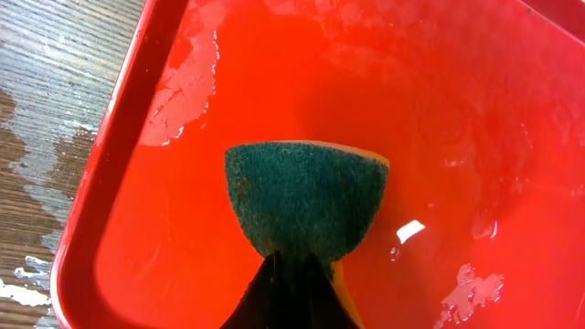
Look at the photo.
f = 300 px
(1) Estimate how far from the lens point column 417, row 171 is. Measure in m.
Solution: From the lens, point column 417, row 171 is about 0.198 metres away.
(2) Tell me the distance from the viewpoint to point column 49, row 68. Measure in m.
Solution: From the lens, point column 49, row 68 is about 0.142 metres away.
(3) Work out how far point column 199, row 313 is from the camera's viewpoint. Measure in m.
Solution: The distance between the lens and point column 199, row 313 is 0.171 metres.
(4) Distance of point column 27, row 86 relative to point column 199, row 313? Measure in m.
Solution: From point column 199, row 313 to point column 27, row 86 it is 0.147 metres.
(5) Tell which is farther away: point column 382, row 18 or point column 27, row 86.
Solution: From the camera's viewpoint, the farther of point column 382, row 18 and point column 27, row 86 is point column 382, row 18.
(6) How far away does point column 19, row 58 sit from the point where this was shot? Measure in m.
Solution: The depth at point column 19, row 58 is 0.139 metres.
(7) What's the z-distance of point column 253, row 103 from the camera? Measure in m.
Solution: Along the camera's viewing axis, point column 253, row 103 is 0.167 metres out.
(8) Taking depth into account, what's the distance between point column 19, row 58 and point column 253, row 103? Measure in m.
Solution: The actual distance between point column 19, row 58 and point column 253, row 103 is close to 0.112 metres.
